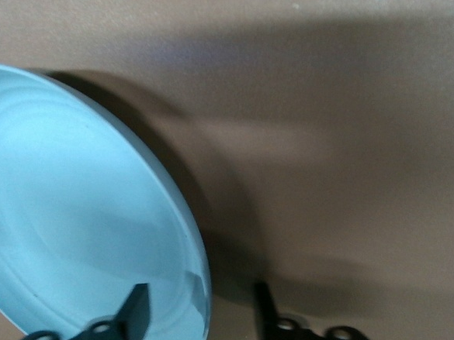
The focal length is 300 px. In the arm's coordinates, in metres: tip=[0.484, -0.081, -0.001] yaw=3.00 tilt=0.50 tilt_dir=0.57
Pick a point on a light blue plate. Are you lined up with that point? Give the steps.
Light blue plate: at (81, 218)
Spot straight below the gripper: (203, 292)
Error right in the image ≈ -0.087 m
Error up in the image ≈ 0.027 m
Image right, in the arm's axes = (cos(yaw), sin(yaw)) = (cos(3.00), sin(3.00)) = (-0.990, 0.141)
Image up, in the arm's axes = (-sin(yaw), cos(yaw)) = (-0.141, -0.990)
Move = error right × image right + error up × image up = -0.087 × (-0.990, 0.141) + 0.027 × (-0.141, -0.990) = (0.082, -0.039) m
New position = tip + move = (0.484, -0.081) + (0.082, -0.039) = (0.566, -0.120) m
Length of the move = √(0.082² + (-0.039)²) = 0.091 m
Lined up (within 0.02 m)? 0.091 ≥ 0.02, so no
